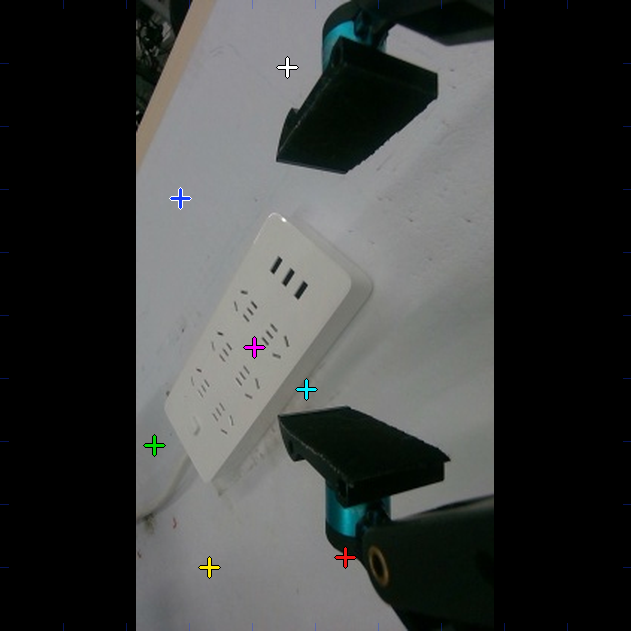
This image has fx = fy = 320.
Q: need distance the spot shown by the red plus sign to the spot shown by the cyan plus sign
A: ~11.9 centimeters.
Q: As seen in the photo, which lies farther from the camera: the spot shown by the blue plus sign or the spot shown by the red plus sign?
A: The spot shown by the blue plus sign.
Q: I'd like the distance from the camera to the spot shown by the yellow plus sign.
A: ~30.7 centimeters.
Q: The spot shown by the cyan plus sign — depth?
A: ~24.2 centimeters.
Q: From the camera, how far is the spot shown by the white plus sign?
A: ~25.2 centimeters.
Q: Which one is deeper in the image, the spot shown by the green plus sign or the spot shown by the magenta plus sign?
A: The spot shown by the green plus sign.
